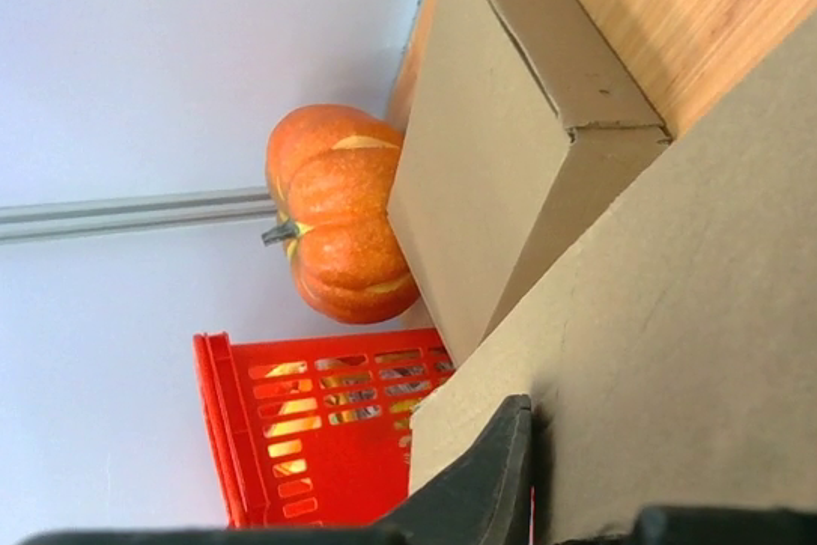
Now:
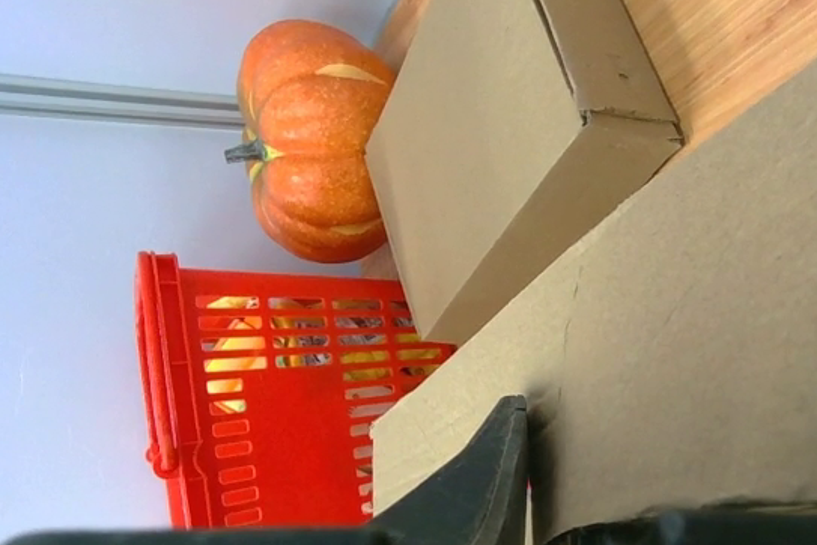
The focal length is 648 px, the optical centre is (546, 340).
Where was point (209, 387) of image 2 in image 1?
[271, 451]
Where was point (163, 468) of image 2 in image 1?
hidden
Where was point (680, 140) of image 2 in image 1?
[668, 140]
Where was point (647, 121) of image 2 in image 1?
[633, 128]
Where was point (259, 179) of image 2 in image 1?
[295, 256]
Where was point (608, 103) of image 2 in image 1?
[592, 117]
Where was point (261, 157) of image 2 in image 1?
[294, 235]
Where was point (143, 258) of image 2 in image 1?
[198, 340]
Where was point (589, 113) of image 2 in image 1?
[575, 130]
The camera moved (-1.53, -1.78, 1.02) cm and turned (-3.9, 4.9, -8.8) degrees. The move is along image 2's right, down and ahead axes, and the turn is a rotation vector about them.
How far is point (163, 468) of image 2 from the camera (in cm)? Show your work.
Same point in image 1: hidden, so can't triangulate
Depth by eye ~ 42.4 cm
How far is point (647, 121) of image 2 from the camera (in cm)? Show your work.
Same point in image 1: (633, 128)
Lens distortion: small
Without the rotation = (633, 128) rotated by (3.9, -4.9, 8.8) degrees = (614, 92)
Parallax in x = 614 - 647 = -33 px
Pixels from centre = 614 - 546 = 68 px
Depth = (focal length * move right - pixels from centre * move ahead) / parallax = (648 * (-1.53) - 68 * 1.02) / (-33) = (-991.44 - 69.36) / (-33) = -1060.8 / (-33) = 32.1 cm
